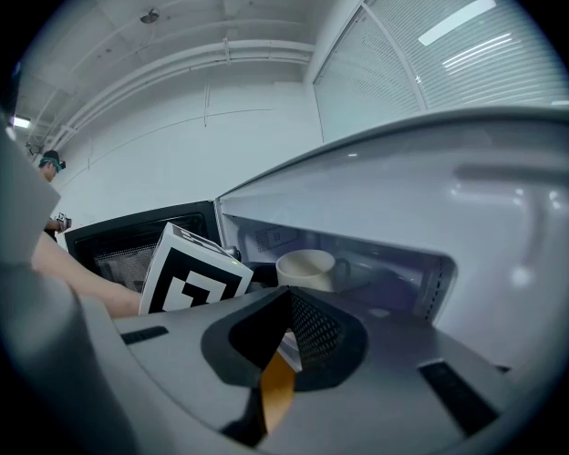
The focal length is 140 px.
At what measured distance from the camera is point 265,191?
0.287 ft

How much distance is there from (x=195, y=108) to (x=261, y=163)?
1.282 metres

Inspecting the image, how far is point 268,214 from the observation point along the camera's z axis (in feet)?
0.304

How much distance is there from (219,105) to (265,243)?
215.5 cm

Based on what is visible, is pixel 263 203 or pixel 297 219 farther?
pixel 263 203

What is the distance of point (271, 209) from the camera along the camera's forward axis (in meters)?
0.088

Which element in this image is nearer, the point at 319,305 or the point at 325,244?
the point at 319,305

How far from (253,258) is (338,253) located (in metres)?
0.251

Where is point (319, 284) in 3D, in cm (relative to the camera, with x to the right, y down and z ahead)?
(4.3, 7.1, 16.0)

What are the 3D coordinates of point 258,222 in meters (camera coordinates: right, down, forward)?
(-0.062, -0.011, 0.323)

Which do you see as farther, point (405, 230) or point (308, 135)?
point (308, 135)

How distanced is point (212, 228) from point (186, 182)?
176.0 centimetres

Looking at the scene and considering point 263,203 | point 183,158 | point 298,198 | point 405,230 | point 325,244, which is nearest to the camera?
point 405,230

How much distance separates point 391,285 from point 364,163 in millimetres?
324

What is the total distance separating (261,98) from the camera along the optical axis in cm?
145.5

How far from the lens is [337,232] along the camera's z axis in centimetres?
5.0

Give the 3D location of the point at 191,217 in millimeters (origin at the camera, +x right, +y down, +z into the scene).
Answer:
(-175, -18, 233)

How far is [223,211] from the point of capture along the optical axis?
238 mm

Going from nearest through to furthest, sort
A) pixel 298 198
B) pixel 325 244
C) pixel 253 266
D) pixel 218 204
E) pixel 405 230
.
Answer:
pixel 405 230 → pixel 298 198 → pixel 253 266 → pixel 218 204 → pixel 325 244

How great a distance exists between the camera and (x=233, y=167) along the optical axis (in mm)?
1568

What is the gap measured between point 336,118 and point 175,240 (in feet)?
5.158

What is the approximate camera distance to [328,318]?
0.062 m

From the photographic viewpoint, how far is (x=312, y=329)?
7.3 centimetres
